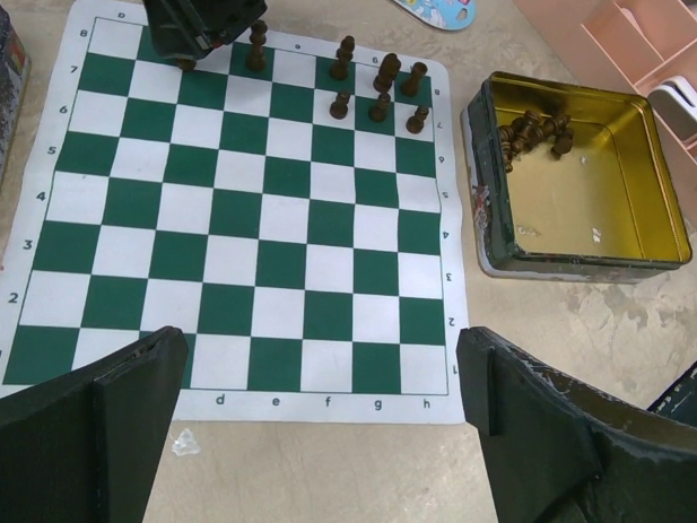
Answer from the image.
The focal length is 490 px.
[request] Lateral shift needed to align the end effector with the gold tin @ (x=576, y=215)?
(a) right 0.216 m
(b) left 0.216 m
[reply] (a)
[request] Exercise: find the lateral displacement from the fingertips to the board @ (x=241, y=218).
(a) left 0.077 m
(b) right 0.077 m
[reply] (a)
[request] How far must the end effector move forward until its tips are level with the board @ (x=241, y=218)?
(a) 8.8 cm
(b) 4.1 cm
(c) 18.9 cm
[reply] (c)
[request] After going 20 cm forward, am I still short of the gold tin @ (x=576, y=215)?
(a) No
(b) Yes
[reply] (b)
